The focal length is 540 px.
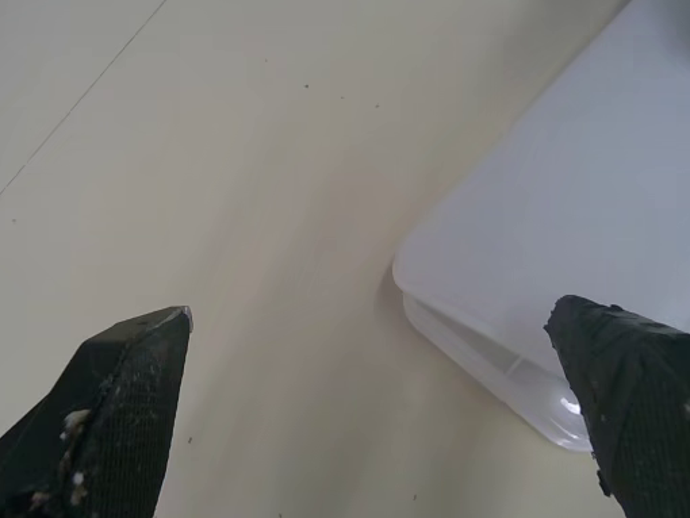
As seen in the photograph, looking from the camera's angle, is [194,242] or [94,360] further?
[194,242]

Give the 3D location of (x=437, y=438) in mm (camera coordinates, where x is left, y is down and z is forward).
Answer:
(-30, 59, 174)

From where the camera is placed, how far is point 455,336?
0.614ft

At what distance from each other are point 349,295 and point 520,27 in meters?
0.136

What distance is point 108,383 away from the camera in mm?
67

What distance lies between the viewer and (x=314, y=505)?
168 millimetres

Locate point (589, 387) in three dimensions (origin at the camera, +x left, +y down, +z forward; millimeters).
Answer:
(-40, 21, 88)

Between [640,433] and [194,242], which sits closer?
[640,433]

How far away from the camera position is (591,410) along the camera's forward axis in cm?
8.7

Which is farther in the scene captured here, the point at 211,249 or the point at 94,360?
the point at 211,249

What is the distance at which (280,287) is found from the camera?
0.677ft

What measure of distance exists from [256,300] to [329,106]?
9.2 cm

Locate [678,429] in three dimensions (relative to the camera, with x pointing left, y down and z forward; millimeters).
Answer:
(-42, 22, 67)

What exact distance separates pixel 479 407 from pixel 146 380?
127mm

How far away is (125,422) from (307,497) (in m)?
0.116

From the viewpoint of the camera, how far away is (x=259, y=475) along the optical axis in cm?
17.4

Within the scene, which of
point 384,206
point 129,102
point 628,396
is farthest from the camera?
point 129,102

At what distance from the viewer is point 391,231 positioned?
207mm

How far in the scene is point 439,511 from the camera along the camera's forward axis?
0.162 metres

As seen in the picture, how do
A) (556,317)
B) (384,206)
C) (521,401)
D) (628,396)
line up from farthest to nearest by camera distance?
(384,206), (521,401), (556,317), (628,396)

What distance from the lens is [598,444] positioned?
0.278ft

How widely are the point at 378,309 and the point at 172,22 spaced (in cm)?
20.1

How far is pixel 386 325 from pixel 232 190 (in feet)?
0.293
